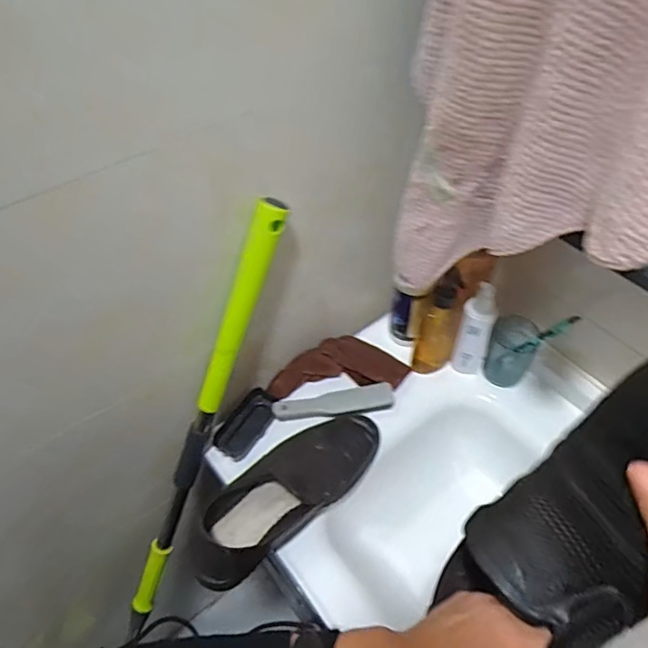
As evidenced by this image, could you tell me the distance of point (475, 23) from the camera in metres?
0.44

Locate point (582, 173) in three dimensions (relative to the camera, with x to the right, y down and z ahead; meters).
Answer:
(0.233, -0.136, 0.486)

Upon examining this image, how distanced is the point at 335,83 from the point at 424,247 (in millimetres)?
263

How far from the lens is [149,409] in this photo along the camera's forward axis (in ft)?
2.63

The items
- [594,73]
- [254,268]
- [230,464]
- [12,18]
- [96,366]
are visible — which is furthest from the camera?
[230,464]

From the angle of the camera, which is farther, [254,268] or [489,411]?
[489,411]

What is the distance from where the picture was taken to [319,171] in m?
0.77

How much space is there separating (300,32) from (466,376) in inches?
21.20

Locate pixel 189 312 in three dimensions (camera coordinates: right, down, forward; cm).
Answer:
(-18.9, -1.6, 75.4)

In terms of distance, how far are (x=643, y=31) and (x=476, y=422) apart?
0.58 meters

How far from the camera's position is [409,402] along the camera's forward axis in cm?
82.5

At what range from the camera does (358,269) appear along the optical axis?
870mm

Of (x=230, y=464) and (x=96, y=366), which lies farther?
(x=230, y=464)

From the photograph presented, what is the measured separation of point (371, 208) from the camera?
0.83 m

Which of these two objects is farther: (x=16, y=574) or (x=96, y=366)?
(x=16, y=574)

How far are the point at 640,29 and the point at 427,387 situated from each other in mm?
551

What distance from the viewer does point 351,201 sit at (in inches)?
31.72

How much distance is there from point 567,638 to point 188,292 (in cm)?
57.3

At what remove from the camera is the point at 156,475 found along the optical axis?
0.90m

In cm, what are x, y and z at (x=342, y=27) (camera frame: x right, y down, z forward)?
(2.3, -36.7, 66.6)

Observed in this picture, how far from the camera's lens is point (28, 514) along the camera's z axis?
74.1cm

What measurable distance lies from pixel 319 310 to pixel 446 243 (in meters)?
0.29

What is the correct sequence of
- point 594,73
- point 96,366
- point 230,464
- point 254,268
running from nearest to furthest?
point 594,73 → point 254,268 → point 96,366 → point 230,464
